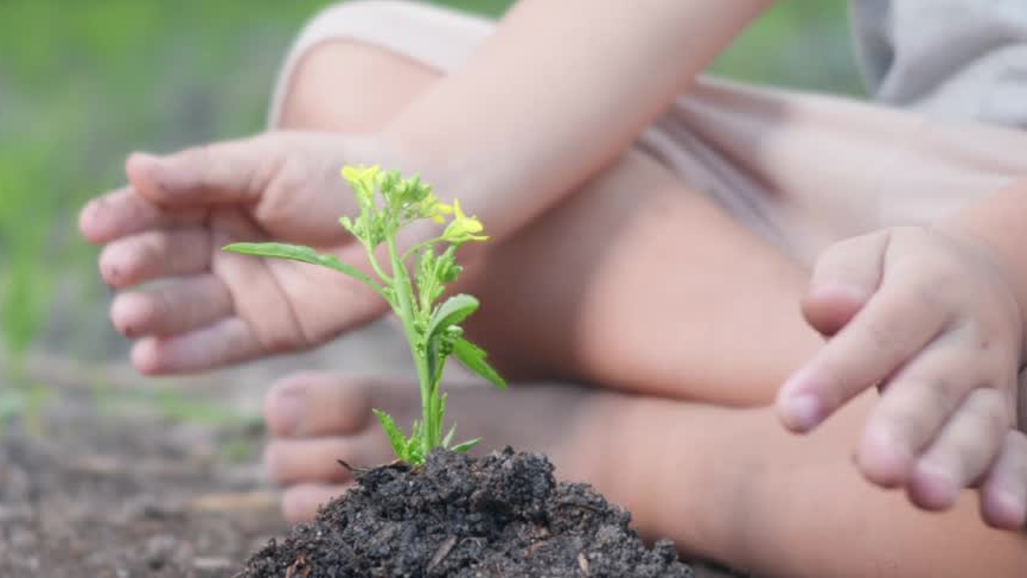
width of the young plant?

~0.08 meters.

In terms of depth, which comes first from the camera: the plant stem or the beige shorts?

The plant stem.

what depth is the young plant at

~0.71 meters.

